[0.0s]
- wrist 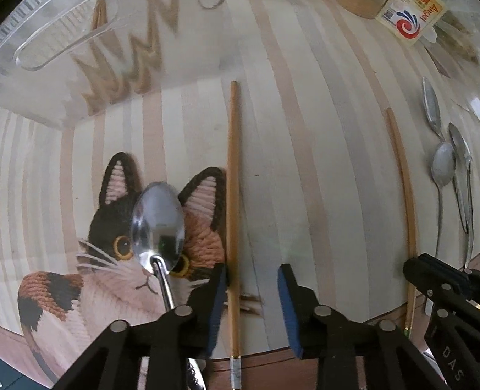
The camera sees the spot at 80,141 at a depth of 0.134 m.
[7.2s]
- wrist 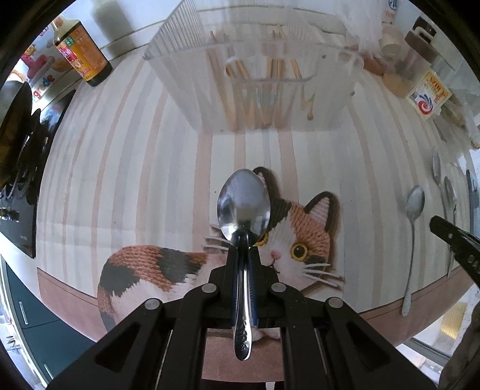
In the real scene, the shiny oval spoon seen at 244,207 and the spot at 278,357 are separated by 0.155 m, point to point.
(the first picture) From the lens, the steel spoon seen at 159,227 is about 0.123 m away.
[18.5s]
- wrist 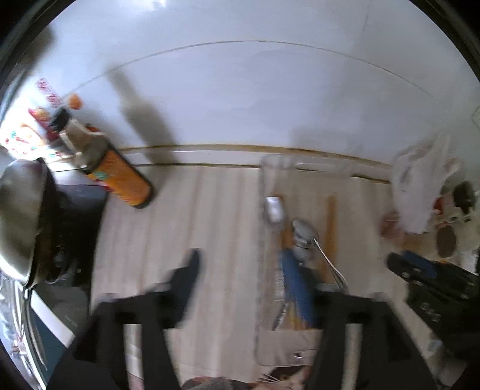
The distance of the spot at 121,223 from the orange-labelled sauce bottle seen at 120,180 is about 0.128 m.
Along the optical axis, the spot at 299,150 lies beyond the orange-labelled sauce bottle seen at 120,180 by 0.062 m.
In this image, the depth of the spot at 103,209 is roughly 0.326 m.
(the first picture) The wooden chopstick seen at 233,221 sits 0.128 m from the camera.
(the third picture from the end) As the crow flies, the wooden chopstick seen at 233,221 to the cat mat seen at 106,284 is 0.101 m.
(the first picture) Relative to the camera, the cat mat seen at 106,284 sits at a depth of 0.122 m.
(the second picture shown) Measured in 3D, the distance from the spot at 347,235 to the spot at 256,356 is 0.149 m.
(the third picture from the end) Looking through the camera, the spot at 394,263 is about 0.126 m away.
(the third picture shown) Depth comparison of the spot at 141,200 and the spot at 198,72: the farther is the spot at 141,200.
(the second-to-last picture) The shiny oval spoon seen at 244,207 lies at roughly 0.119 m from the camera.
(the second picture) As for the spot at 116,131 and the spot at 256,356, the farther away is the spot at 116,131.
